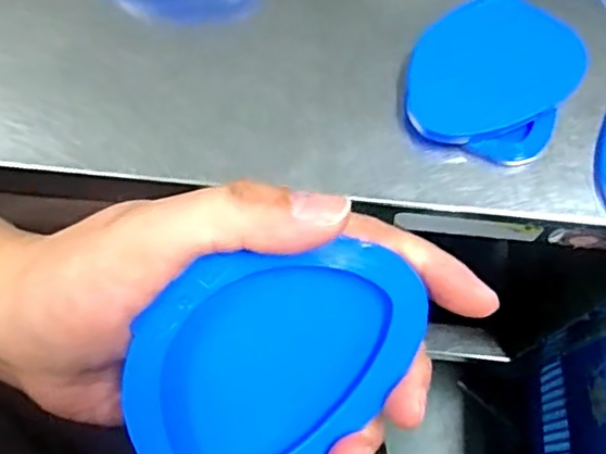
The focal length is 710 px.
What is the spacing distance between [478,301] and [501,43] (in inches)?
8.43

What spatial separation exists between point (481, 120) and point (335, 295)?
0.636 feet

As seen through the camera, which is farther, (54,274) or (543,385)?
(543,385)

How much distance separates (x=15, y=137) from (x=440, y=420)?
799 millimetres

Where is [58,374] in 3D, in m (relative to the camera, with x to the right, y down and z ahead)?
(-0.072, 0.043, 0.209)

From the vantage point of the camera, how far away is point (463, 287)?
0.663 ft

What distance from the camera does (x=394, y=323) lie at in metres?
0.204

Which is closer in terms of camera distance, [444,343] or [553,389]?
[444,343]

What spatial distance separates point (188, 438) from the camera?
0.210 metres

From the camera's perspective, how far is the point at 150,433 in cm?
20.8

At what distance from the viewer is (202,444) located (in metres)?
0.211

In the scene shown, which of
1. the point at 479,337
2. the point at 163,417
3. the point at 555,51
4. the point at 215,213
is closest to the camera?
the point at 215,213

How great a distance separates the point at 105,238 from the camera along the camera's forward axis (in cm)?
19.3

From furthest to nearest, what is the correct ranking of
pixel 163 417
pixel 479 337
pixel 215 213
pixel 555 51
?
pixel 479 337 > pixel 555 51 > pixel 163 417 > pixel 215 213

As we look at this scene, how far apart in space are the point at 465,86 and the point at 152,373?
23.8 centimetres

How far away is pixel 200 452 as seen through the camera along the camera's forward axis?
211 mm

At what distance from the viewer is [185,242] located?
0.188 metres

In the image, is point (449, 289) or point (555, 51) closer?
point (449, 289)

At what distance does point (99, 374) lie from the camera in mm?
218

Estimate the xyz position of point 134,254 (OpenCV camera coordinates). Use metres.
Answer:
(-0.045, 0.008, 0.190)

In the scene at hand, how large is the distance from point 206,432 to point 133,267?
5.7cm

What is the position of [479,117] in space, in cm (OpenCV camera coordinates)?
(9.1, -5.6, 36.4)

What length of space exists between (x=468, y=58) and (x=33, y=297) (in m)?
0.262
